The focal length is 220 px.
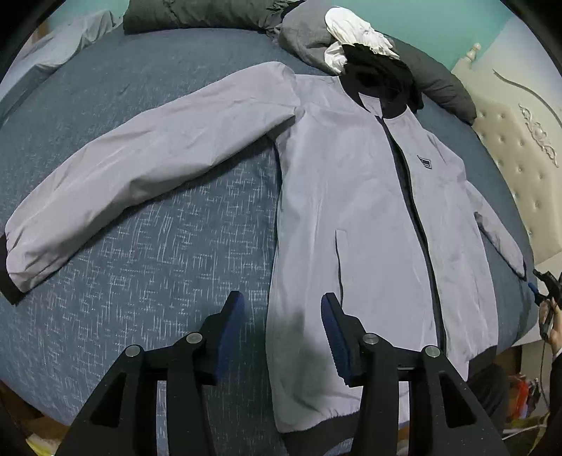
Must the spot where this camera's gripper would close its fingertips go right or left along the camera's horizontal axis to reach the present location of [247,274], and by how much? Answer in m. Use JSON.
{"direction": "left", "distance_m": 0.033}

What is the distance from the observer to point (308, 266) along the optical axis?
0.209m

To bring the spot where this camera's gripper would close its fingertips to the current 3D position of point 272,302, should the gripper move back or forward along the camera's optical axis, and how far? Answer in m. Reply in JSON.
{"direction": "forward", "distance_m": 0.059}

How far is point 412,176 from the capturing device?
0.338 m

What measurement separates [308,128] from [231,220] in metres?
0.160

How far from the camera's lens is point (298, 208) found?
21.1cm

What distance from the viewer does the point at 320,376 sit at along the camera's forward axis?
0.174m

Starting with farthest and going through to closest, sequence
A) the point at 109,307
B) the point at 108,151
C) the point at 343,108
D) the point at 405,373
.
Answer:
the point at 343,108, the point at 108,151, the point at 109,307, the point at 405,373

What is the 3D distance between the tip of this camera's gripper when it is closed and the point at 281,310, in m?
0.062

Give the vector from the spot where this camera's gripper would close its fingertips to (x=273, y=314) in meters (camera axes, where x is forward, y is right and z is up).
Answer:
(0.055, -0.007, -0.031)

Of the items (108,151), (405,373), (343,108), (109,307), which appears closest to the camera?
(405,373)

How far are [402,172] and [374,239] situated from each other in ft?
0.579

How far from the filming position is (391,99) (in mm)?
420

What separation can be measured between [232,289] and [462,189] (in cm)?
55.6

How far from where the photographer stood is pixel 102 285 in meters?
0.157

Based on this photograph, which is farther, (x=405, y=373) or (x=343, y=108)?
(x=343, y=108)

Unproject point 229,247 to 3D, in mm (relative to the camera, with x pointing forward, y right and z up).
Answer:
(213, -51, -7)

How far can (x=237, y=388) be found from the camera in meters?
0.163

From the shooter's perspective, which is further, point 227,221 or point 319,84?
point 319,84

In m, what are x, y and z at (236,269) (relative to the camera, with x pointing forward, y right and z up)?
(0.206, -0.043, -0.028)

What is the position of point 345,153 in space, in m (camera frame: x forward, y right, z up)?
(0.308, 0.099, 0.133)

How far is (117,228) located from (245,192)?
149mm

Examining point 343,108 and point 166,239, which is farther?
point 343,108

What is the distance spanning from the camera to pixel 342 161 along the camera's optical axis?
0.299 metres

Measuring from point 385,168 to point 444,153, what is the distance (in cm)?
31.0

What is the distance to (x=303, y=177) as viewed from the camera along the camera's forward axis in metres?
0.230
